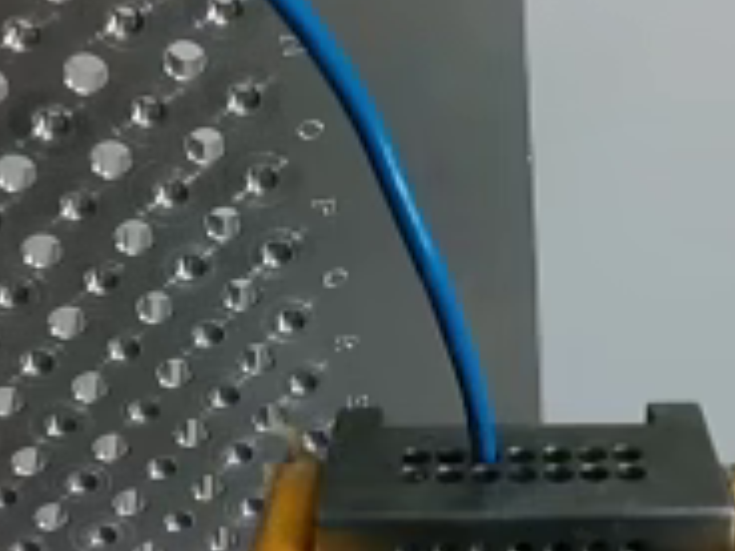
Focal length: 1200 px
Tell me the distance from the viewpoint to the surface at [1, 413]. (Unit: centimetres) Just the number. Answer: 30.4
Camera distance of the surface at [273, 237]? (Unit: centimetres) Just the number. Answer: 28.3
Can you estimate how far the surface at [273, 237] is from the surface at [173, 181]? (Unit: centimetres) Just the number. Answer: 2.6
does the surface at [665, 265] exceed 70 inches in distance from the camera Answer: no
